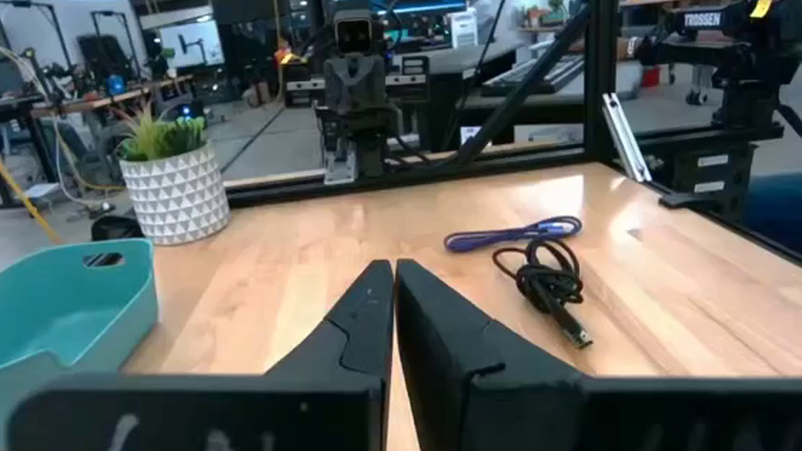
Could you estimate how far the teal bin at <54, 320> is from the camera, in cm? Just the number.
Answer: 46.9
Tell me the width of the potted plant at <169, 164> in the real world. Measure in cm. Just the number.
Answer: 12.4
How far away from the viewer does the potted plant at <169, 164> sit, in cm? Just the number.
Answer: 61.5
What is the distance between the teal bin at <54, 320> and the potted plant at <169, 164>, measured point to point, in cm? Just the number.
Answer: 23.4
